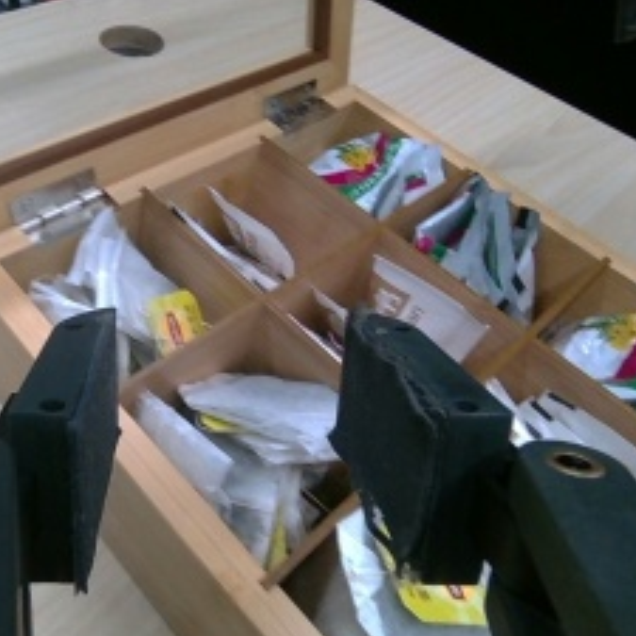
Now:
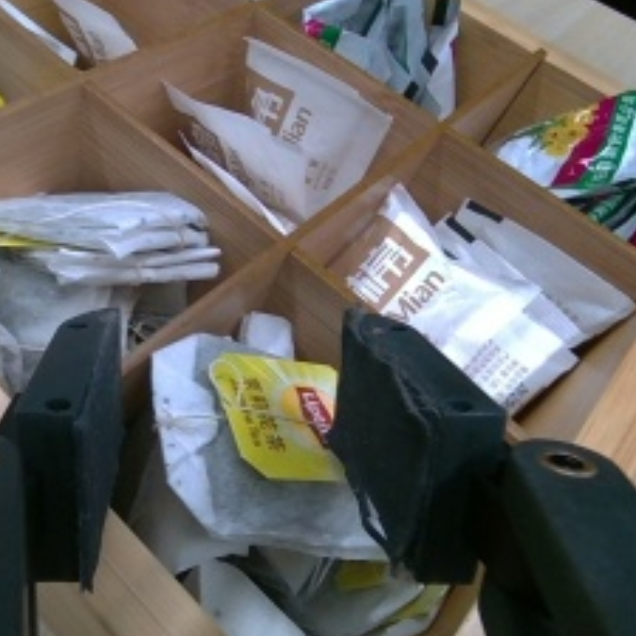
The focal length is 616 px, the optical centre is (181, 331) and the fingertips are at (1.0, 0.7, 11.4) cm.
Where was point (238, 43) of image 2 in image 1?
[368, 257]
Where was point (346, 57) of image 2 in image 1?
[450, 272]
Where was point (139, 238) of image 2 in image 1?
[314, 430]
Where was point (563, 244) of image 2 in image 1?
[624, 432]
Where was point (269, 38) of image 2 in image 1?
[392, 255]
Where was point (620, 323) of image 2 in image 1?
out of view
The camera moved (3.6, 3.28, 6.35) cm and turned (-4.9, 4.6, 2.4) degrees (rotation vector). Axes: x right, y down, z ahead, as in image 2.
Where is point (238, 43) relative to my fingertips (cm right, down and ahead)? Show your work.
Same point in image 1: (368, 257)
Lens distortion: small
Corrected for the turn = (368, 257) rotated by (4.9, -4.6, -2.4) degrees = (313, 198)
Shift in y = 198 − 43 = 155 px
Pixels from centre = 198 − 331 = -133 px
Depth = (focal length × move down − pixels from centre × move ahead) ÷ shift = (616 × 3.28 − (-133) × 6.35) ÷ 155 = (2020.48 − (-844.55)) ÷ 155 = 2865.03 ÷ 155 = 18.5 cm
Right of the camera = (x − centre x) × depth ÷ focal length = (238 − 181) × 18.5 ÷ 616 = 1.7 cm
Down from the camera = (y − centre y) × depth ÷ focal length = (43 − 331) × 18.5 ÷ 616 = -8.6 cm
From the fingertips = (right, down, depth) − fingertips = (1.7, -8.6, 18.5) − (1.0, 0.7, 11.4) = (0.7, -9.3, 7.1) cm
Between the fingers? no
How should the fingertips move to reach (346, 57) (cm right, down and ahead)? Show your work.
Same point in image 1: (450, 272)
Lens distortion: small
Corrected for the turn = (450, 272) rotated by (4.9, -4.6, -2.4) degrees = (392, 211)
Shift in y = 211 − 57 = 154 px
Pixels from centre = 211 − 331 = -120 px
Depth = (focal length × move down − pixels from centre × move ahead) ÷ shift = (616 × 3.28 − (-120) × 6.35) ÷ 154 = (2020.48 − (-762)) ÷ 154 = 2782.48 ÷ 154 = 18.1 cm
Right of the camera = (x − centre x) × depth ÷ focal length = (346 − 181) × 18.1 ÷ 616 = 4.8 cm
Down from the camera = (y − centre y) × depth ÷ focal length = (57 − 331) × 18.1 ÷ 616 = -8.1 cm
From the fingertips = (right, down, depth) − fingertips = (4.8, -8.1, 18.1) − (1.0, 0.7, 11.4) = (3.8, -8.8, 6.7) cm
Between the fingers? no
